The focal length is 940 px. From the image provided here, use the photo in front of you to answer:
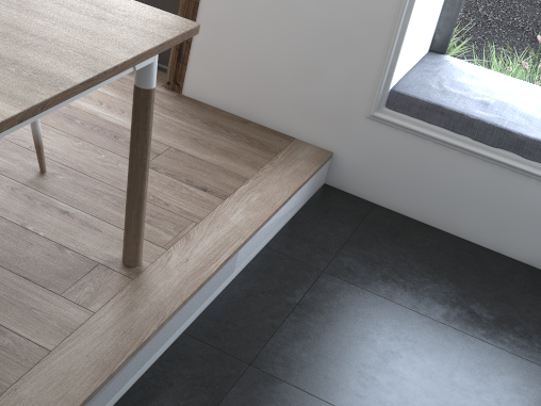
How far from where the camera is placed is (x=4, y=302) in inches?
97.1

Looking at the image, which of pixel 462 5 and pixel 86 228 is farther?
pixel 462 5

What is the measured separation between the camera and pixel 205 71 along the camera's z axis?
149 inches

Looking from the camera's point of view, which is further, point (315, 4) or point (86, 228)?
point (315, 4)

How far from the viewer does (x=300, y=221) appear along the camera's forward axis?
136 inches

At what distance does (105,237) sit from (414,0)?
4.59 feet

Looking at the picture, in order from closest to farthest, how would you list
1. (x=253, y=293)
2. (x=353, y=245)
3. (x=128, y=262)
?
(x=128, y=262)
(x=253, y=293)
(x=353, y=245)

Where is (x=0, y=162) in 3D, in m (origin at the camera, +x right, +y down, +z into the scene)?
(-0.90, -0.13, 3.07)

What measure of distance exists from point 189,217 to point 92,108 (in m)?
0.80

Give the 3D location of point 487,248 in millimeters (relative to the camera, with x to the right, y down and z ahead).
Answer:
(800, 165, 3597)

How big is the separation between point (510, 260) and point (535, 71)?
0.83 metres

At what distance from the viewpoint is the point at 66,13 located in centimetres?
229

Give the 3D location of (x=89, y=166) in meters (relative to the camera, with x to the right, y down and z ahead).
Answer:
(-0.62, -0.12, 3.18)

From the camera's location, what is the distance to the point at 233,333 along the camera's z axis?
281 cm

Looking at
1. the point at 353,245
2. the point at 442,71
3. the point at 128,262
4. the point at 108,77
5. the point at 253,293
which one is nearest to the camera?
the point at 108,77

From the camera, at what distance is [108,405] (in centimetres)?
240

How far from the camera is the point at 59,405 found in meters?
2.20

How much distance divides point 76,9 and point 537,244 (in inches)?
78.2

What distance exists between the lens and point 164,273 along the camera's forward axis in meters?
2.75

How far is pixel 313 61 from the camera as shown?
3.58 meters

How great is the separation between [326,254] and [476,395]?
73 cm

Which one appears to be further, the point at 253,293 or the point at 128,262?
the point at 253,293

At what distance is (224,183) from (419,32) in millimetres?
1001
